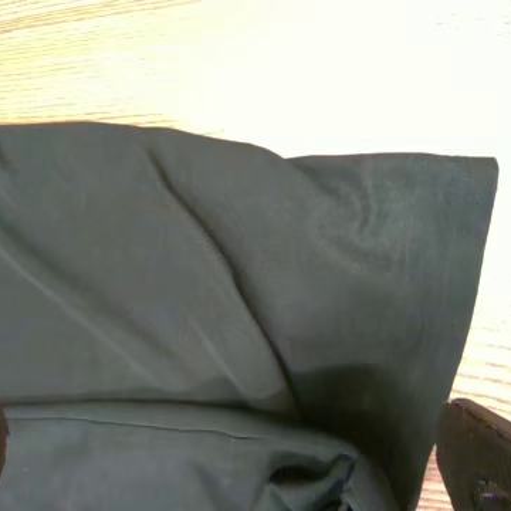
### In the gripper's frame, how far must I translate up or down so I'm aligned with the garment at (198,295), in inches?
down by 3.0

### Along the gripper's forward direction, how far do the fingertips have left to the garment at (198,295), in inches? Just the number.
7.3

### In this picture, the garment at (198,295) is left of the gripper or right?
left

